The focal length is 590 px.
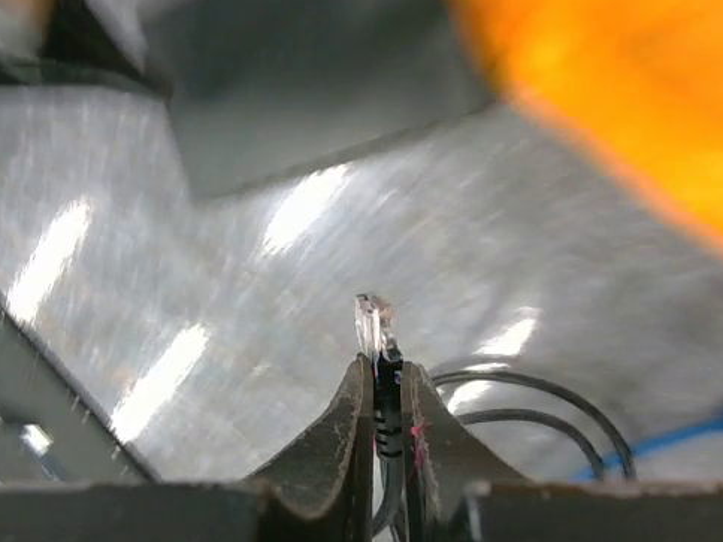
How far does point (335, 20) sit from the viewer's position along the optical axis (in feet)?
0.869

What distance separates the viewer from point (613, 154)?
0.250 m

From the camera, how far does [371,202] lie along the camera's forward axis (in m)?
0.300

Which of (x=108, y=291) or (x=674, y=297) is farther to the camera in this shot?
(x=108, y=291)

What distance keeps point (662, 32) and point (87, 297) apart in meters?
0.350

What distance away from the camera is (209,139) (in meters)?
0.300

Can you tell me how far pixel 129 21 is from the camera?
0.335 metres

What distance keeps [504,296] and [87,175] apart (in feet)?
0.850

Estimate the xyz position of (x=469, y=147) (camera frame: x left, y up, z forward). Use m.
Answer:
(-0.051, 0.058, 0.277)

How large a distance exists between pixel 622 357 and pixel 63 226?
1.107ft

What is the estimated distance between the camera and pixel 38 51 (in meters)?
0.202

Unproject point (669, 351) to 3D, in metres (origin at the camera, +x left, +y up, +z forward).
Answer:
(-0.142, -0.037, 0.258)

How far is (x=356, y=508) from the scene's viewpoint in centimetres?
6.3

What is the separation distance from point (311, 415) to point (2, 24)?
0.235 m

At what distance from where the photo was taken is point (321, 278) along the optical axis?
0.318 m

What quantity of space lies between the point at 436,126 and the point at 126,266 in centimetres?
21.1

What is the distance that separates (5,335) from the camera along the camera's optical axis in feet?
1.367

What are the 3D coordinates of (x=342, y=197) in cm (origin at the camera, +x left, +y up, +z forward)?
(0.9, 3.8, 30.5)

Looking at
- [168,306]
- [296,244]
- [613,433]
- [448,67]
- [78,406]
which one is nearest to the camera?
[448,67]

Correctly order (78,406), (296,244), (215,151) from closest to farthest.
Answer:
(215,151) → (296,244) → (78,406)

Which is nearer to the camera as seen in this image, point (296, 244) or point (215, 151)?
point (215, 151)

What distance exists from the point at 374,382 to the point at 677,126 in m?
0.175

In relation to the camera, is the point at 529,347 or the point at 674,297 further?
the point at 529,347
